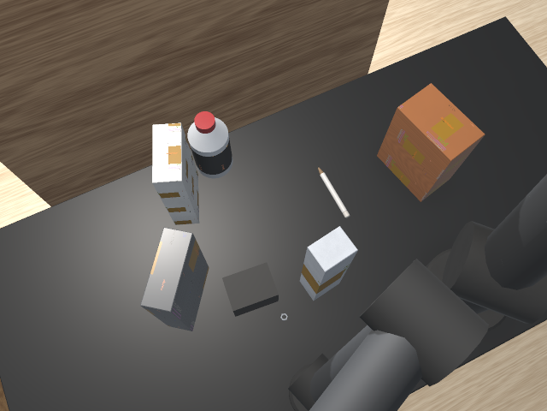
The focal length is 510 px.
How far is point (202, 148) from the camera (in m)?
0.759
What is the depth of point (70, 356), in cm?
74.6
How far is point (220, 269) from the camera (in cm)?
79.4
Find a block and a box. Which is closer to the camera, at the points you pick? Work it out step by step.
Block: pixel (250, 289), depth ≈ 73.1 cm
Box: pixel (176, 280), depth ≈ 60.9 cm
Depths: 60.9 < 73.1
Closer: box
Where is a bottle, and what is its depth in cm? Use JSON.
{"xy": [210, 145], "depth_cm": 75.7}
